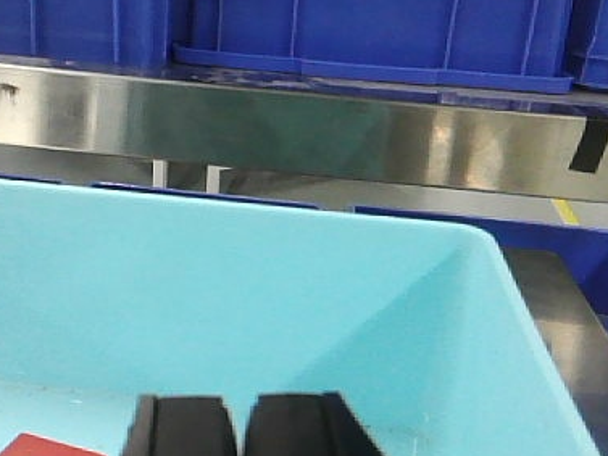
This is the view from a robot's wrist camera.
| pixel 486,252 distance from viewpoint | 32.1 cm |
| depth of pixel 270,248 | 34.3 cm |
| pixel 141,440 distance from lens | 9.6 cm |
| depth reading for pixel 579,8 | 74.8 cm |
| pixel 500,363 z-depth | 28.1 cm |
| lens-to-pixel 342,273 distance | 34.6 cm |
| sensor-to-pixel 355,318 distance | 35.3 cm |
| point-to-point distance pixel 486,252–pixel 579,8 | 50.7 cm |
